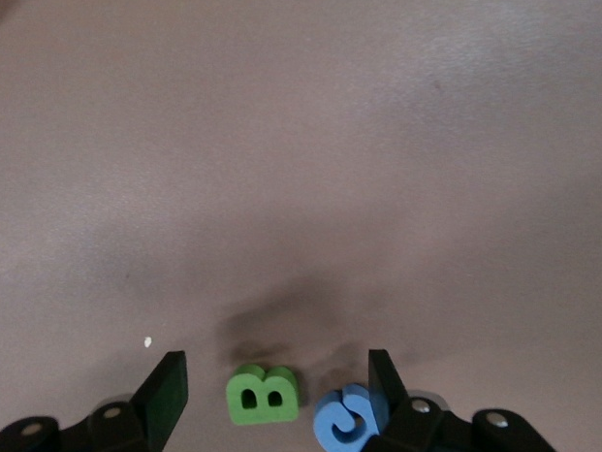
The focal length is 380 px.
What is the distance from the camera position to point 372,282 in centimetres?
16.3

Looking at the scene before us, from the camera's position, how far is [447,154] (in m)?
0.154

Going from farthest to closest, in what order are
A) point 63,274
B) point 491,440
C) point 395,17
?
1. point 63,274
2. point 395,17
3. point 491,440

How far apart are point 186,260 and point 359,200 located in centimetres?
8.0

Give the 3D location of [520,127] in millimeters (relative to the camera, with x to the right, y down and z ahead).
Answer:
(89, -40, 151)

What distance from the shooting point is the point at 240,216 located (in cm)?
16.2

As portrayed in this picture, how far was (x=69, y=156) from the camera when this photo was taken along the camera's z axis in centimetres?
16.2

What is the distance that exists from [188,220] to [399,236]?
0.091m

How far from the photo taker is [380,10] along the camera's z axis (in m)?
0.147

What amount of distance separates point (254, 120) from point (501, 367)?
0.153 metres

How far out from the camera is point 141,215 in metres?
0.164

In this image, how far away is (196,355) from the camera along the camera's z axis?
173mm

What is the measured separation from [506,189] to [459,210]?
0.069 feet

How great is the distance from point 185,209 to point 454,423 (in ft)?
0.416

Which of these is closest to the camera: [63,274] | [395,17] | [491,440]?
[491,440]

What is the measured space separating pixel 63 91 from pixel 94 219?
0.056 metres

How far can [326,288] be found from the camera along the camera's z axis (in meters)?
0.165

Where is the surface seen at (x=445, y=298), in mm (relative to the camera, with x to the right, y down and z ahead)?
(63, 32, 163)

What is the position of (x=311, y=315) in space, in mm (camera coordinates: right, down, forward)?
(5, 40, 167)

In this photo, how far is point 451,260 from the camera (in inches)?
6.30

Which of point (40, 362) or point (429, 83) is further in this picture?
point (40, 362)

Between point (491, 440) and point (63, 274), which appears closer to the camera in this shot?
point (491, 440)

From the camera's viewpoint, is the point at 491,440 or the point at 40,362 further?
the point at 40,362
